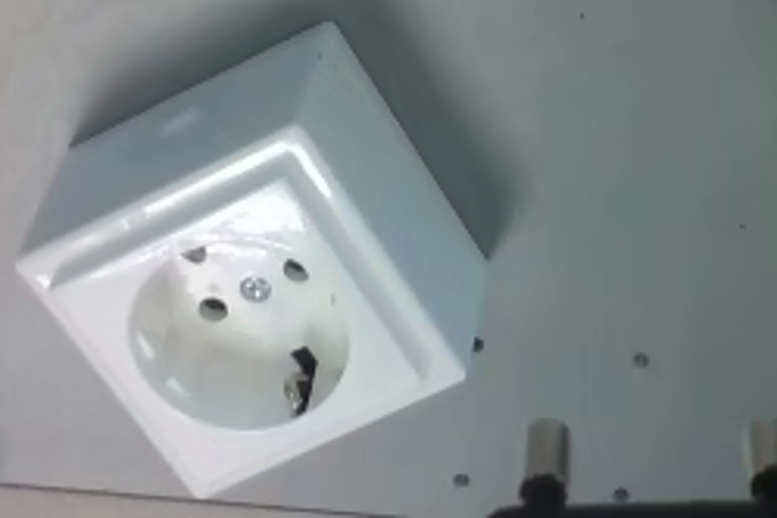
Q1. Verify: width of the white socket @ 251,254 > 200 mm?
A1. no

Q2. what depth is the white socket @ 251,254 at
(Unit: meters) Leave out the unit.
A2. 0.354

